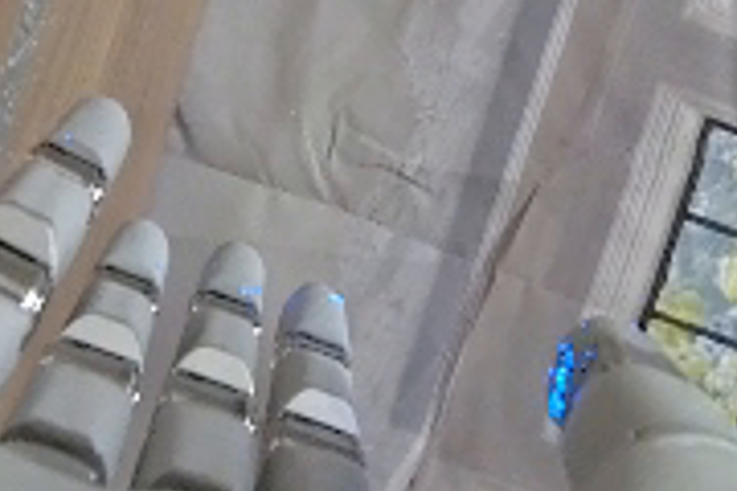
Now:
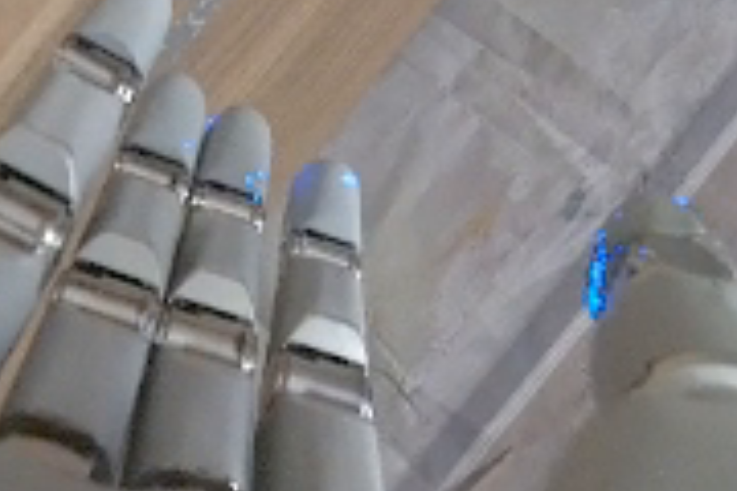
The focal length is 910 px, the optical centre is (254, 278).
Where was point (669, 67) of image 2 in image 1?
out of view
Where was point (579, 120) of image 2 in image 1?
out of view
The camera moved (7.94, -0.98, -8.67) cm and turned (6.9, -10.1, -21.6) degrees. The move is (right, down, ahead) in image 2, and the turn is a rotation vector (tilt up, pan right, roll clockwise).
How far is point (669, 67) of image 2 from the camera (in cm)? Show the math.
Same point in image 1: out of view, so can't triangulate
Estimated depth ~ 58.6 cm
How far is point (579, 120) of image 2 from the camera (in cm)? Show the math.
Same point in image 1: out of view, so can't triangulate
Estimated depth ~ 59.0 cm
